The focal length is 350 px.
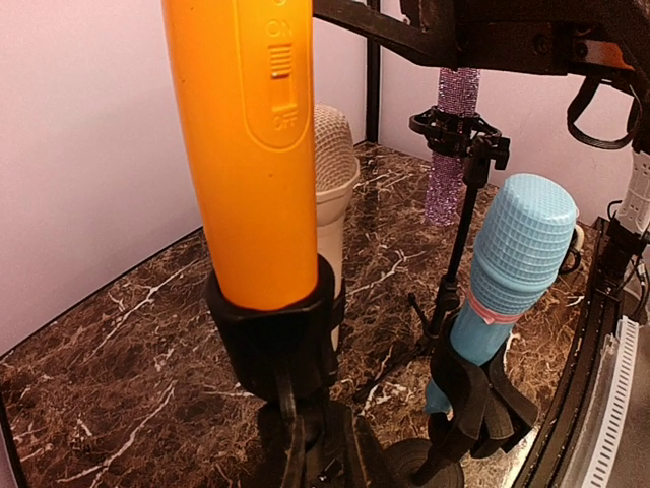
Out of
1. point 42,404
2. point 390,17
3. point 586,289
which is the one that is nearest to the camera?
point 390,17

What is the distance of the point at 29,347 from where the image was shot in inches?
18.20

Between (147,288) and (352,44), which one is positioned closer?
(147,288)

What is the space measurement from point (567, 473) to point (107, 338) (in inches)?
27.30

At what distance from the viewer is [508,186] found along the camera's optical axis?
13.1cm

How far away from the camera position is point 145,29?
47.1 centimetres

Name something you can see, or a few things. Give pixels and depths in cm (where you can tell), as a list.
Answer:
- cream-headed microphone [333, 168]: 16.0 cm
- clip [269, 341]
- purple microphone [444, 188]: 35.3 cm

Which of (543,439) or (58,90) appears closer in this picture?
(543,439)

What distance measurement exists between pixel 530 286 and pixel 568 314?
0.484 meters

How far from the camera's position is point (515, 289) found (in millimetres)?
137

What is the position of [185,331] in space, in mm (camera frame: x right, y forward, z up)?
(-203, 502, -133)

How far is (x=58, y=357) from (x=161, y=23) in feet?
1.966

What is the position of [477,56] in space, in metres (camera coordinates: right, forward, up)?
(0.067, 0.119, 0.078)

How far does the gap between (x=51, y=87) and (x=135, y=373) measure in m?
0.462

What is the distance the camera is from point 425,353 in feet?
1.411

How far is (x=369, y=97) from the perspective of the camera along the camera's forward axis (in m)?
1.003

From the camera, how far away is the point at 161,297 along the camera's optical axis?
56.0cm

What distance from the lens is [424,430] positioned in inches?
14.46
